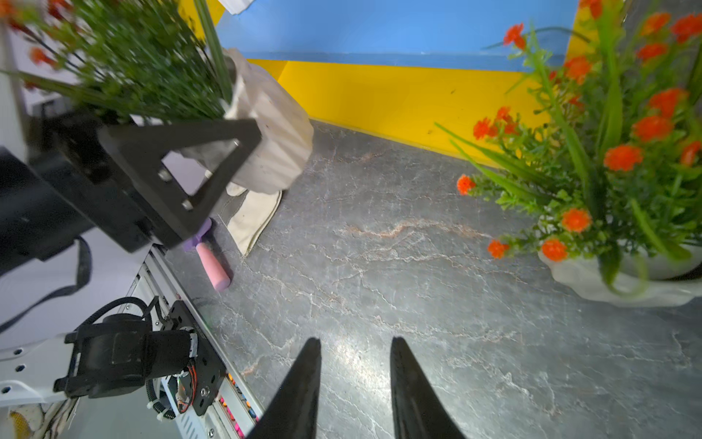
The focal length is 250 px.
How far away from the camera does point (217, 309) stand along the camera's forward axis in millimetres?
412

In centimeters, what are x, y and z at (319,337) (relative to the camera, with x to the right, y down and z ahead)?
(-4.1, 14.3, 30.4)

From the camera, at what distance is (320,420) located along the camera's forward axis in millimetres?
275

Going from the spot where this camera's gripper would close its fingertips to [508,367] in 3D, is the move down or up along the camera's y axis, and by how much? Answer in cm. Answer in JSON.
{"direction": "down", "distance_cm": 7.1}

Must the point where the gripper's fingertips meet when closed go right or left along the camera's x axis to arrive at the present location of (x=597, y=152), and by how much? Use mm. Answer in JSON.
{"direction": "right", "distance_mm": 97}

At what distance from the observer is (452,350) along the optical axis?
0.232 meters

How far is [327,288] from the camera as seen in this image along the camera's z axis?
1.046ft

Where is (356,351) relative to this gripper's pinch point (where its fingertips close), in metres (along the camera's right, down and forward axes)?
(0.004, 0.093, 0.182)

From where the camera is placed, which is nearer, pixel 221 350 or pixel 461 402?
pixel 461 402

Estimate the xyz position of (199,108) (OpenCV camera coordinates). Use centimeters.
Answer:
(-9.4, -6.0, 15.1)

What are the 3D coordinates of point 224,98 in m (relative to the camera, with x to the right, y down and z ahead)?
(-0.083, -0.069, 0.159)

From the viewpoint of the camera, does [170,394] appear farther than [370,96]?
Yes

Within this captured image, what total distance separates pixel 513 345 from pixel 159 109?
30.6 centimetres

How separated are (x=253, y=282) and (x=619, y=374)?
16.03 inches

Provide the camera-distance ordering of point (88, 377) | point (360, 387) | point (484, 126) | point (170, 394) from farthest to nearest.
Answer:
point (170, 394)
point (88, 377)
point (360, 387)
point (484, 126)

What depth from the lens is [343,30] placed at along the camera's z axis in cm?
21.8

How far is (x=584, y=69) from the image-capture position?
0.107m

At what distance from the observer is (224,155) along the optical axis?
16.4 centimetres

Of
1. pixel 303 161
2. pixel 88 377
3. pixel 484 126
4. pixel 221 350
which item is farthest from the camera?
pixel 221 350

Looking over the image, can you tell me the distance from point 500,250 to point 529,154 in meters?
0.044

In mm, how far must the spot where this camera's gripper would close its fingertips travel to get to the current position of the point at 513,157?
108

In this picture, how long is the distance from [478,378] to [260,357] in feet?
0.895

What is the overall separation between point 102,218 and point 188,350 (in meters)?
0.353

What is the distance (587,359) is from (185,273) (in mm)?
594

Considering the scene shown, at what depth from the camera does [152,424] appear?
41.0 centimetres

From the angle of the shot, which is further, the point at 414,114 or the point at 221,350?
the point at 221,350

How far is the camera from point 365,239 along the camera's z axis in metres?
0.311
